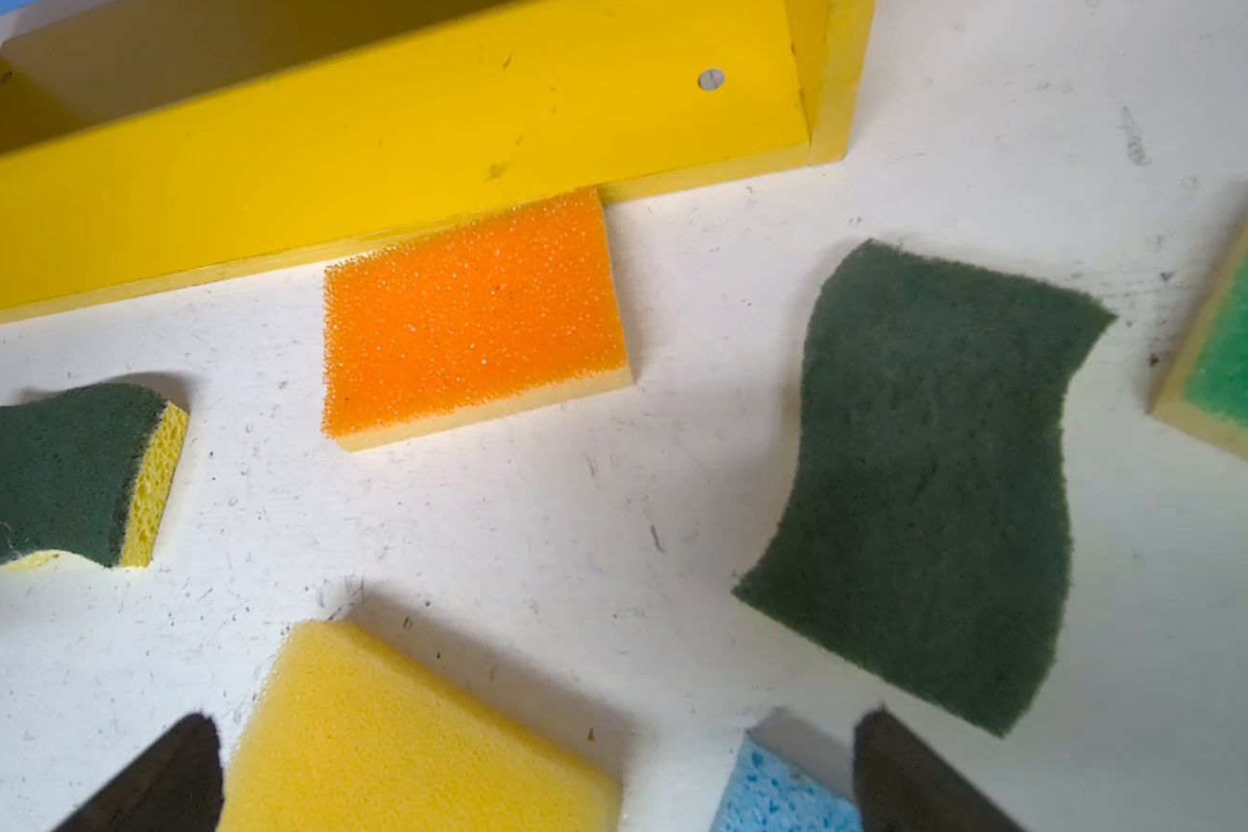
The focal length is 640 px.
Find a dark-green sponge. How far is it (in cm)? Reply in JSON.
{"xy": [915, 564], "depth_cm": 16.4}
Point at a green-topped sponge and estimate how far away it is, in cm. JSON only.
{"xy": [58, 469], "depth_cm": 26.4}
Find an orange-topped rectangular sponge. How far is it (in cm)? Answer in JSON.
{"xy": [474, 324], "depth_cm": 23.2}
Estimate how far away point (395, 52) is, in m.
0.304
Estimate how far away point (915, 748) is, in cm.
8.4
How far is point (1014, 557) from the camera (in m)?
0.157
